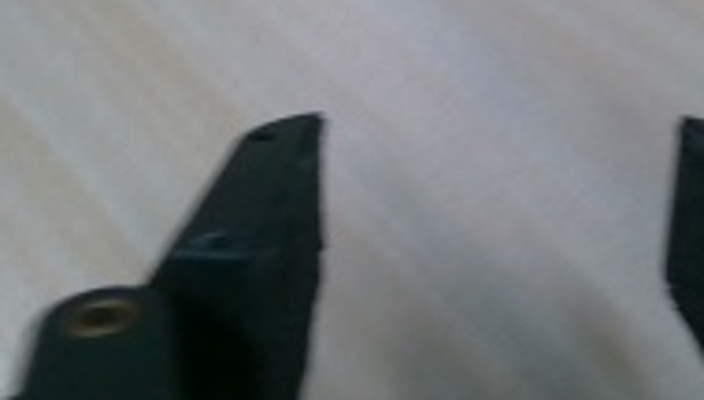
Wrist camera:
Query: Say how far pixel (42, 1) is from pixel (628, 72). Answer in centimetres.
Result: 11.1 cm.
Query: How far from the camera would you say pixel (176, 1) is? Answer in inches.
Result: 6.1 in.
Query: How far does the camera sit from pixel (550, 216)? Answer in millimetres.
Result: 132 mm.
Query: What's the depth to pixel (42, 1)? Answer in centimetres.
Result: 15.6 cm.
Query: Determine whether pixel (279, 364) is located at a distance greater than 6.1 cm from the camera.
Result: Yes.
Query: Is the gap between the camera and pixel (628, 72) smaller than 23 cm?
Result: Yes.
